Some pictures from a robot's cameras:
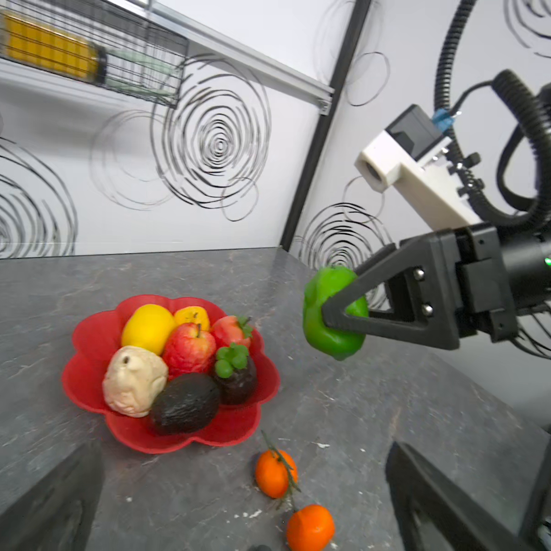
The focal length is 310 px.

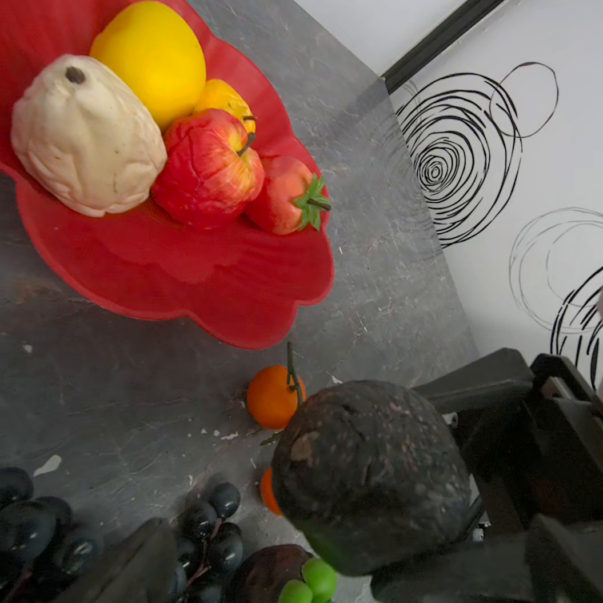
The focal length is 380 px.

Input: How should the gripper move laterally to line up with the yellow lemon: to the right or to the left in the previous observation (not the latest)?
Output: left
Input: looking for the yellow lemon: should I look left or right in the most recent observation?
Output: left
